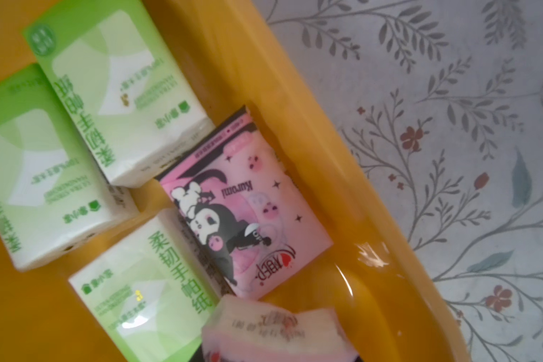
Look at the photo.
object width the pink packet seen at column 257, row 228 (centimetres) = 5.0
the pink packet seen at column 257, row 228 max extent (centimetres) = 7.0
the green-and-white packet seen at column 45, row 192 z distance from camera (centimetres) = 10.5
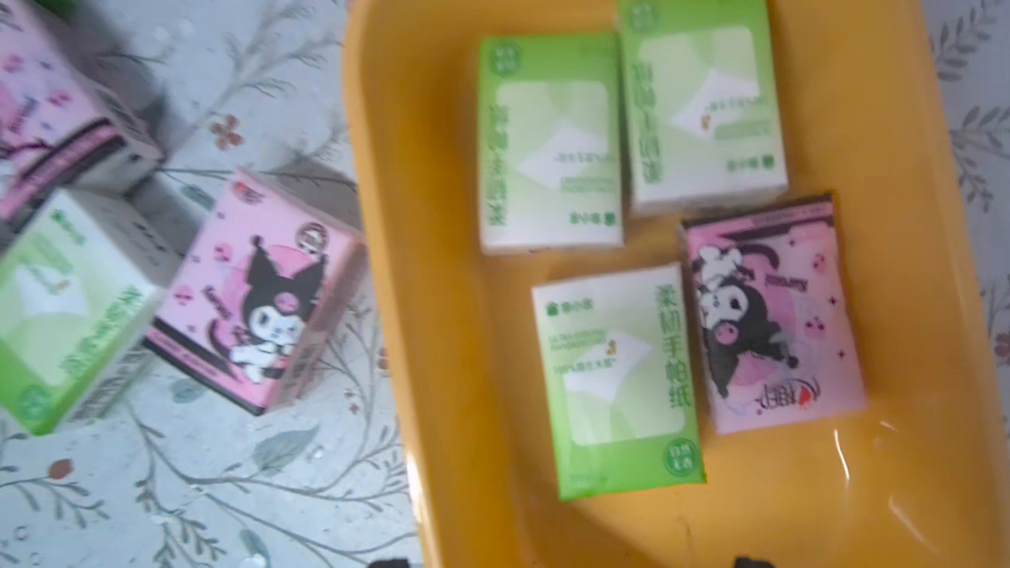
object width the green packet seen at column 612, row 319 (centimetres) = 5.1
the green packet seen at column 612, row 319 z distance from camera (centimetres) = 17.6
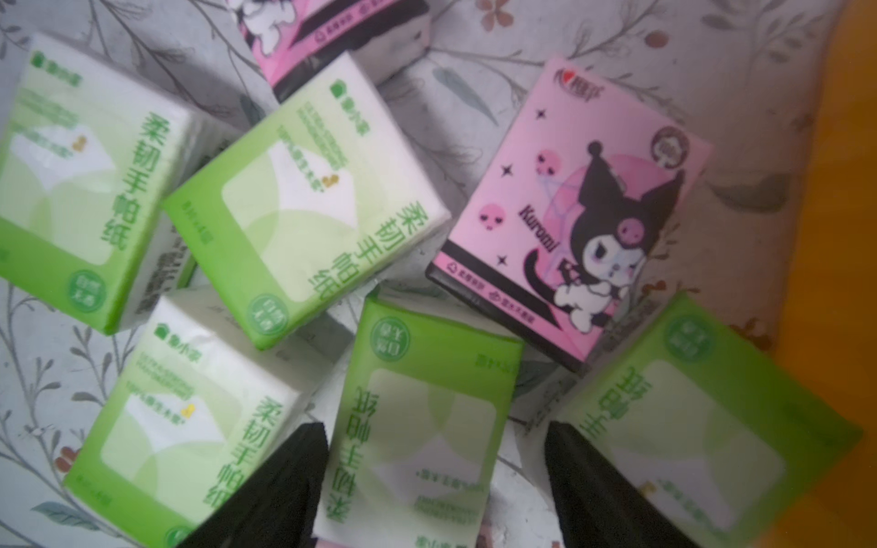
object width the pink cartoon tissue packet seen at column 595, row 168 (centimetres) = 5.1
the pink cartoon tissue packet seen at column 595, row 168 z distance from camera (centimetres) = 8.6
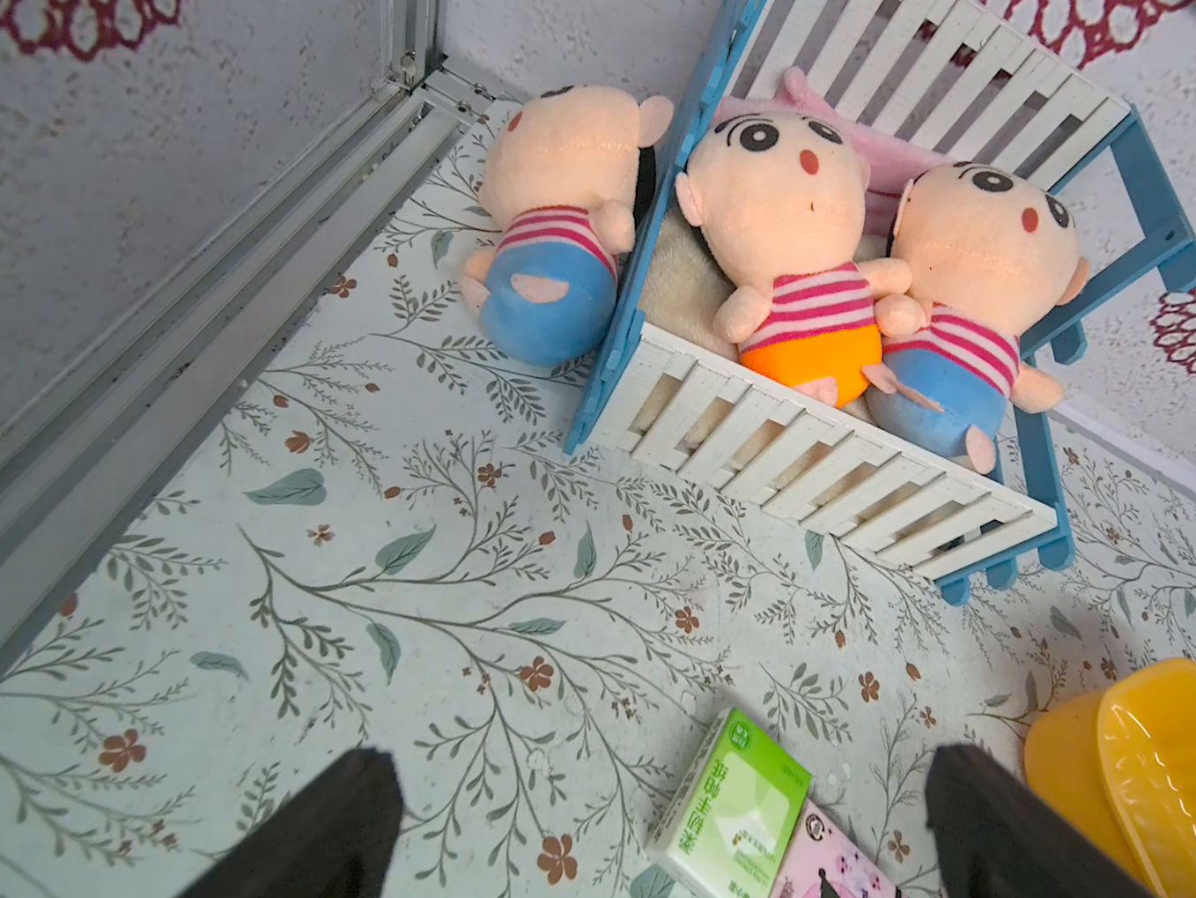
the green packet seen at column 722, row 834 z distance from camera (centimetres) = 27.3
